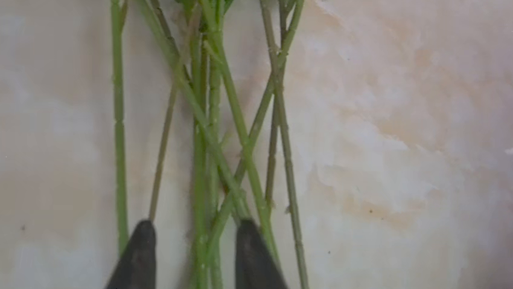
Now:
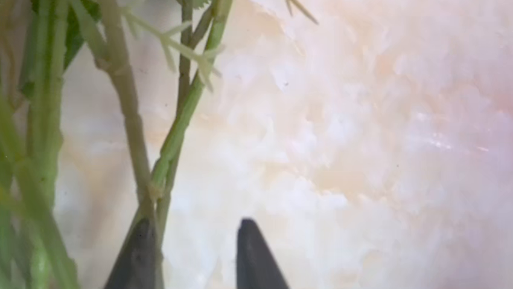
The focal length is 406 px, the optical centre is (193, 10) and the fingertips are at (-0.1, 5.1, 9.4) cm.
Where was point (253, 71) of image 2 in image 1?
[324, 47]
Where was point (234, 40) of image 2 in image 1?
[309, 28]
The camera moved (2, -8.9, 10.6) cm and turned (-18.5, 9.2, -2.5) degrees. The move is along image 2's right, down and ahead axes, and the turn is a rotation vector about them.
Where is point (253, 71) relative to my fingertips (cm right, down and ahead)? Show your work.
Same point in image 1: (324, 47)
Lens distortion: small
Without the rotation = (324, 47) rotated by (18.5, -9.2, 2.5) degrees = (258, -81)
Shift in y = -81 - 71 = -152 px
Pixels from centre = -81 - 10 = -91 px
Depth = (focal length × move down - pixels from centre × move ahead) / shift = (406 × (-8.9) - (-91) × 10.6) / (-152) = (-3613.4 - (-964.6)) / (-152) = -2648.8 / (-152) = 17.4 cm
Right of the camera ≈ 2.6 cm
Down from the camera ≈ 2.4 cm
Offset = (right, down, depth) - fingertips = (2.6, 2.4, 17.4) - (-0.1, 5.1, 9.4) = (2.7, -2.7, 8.0) cm
Between the fingers? no
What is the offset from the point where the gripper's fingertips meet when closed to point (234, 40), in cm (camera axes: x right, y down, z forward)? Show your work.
Same point in image 1: (309, 28)
Lens distortion: small
Without the rotation = (309, 28) rotated by (18.5, -9.2, 2.5) degrees = (245, -101)
Shift in y = -101 - 40 = -141 px
Pixels from centre = -101 - 10 = -111 px
Depth = (focal length × move down - pixels from centre × move ahead) / shift = (406 × (-8.9) - (-111) × 10.6) / (-141) = (-3613.4 - (-1176.6)) / (-141) = -2436.8 / (-141) = 17.3 cm
Right of the camera = (x - centre x) × depth / focal length = (234 - 193) × 17.3 / 406 = 1.7 cm
Down from the camera = (y - centre y) × depth / focal length = (40 - 10) × 17.3 / 406 = 1.3 cm
Offset = (right, down, depth) - fingertips = (1.7, 1.3, 17.3) - (-0.1, 5.1, 9.4) = (1.8, -3.8, 7.9) cm
Between the fingers? no
